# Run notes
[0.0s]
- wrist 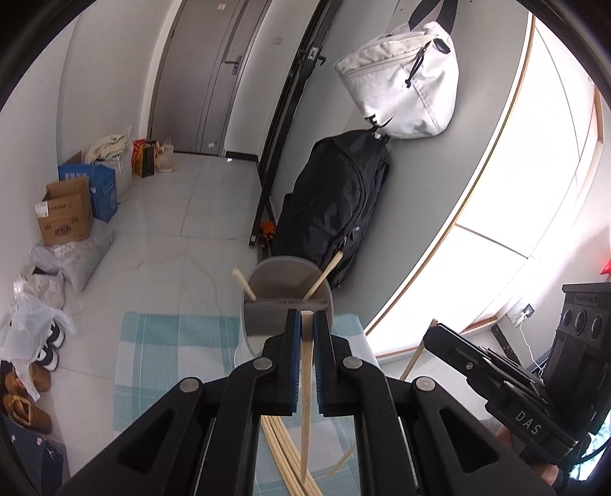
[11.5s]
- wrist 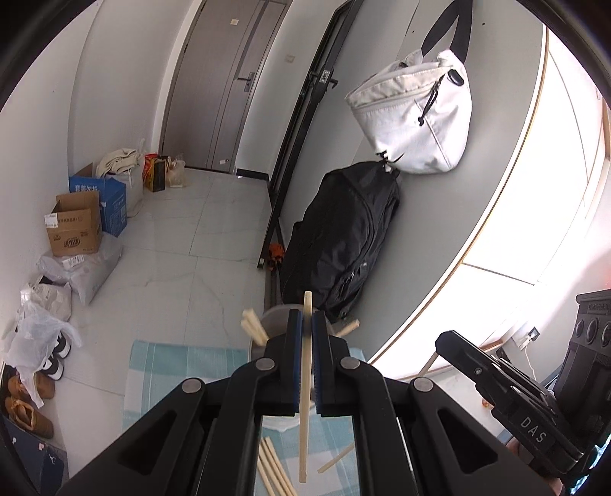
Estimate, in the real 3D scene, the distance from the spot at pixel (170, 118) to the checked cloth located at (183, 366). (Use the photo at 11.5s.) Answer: I get 236.4 centimetres.
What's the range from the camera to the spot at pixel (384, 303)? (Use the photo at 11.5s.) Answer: Roughly 51.9 centimetres from the viewpoint.
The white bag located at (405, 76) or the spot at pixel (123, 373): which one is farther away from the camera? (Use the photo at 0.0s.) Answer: That's the white bag located at (405, 76).
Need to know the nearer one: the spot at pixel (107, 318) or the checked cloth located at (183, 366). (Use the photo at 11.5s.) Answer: The closer one is the checked cloth located at (183, 366).
